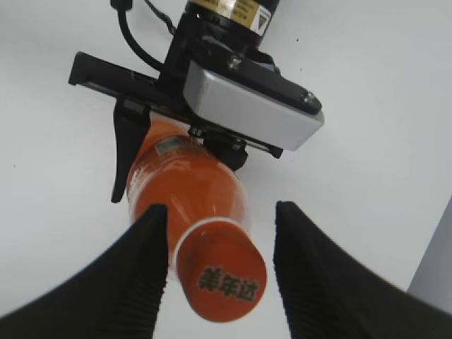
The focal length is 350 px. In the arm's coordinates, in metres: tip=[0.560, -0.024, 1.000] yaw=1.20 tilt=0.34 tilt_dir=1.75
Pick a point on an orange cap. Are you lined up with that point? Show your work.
Orange cap: pixel (222, 279)
Spot straight below the gripper: (224, 229)
Gap right in the picture ≈ -0.006 m
Gap up in the picture ≈ -0.006 m
Picture right, in the arm's axes = (cos(yaw), sin(yaw)) = (cos(1.20), sin(1.20)) = (0.362, 0.932)
Picture up, in the arm's axes = (-sin(yaw), cos(yaw)) = (-0.932, 0.362)
Move = gap right × picture right + gap up × picture up = -0.006 × (0.362, 0.932) + (-0.006) × (-0.932, 0.362) = (0.003, -0.008) m
Target = tip + move = (0.560, -0.024) + (0.003, -0.008) = (0.563, -0.032) m
Length of the move = √(0.003² + (-0.008)²) = 0.009 m
Lined up (within 0.02 m)? 0.009 < 0.02, so yes
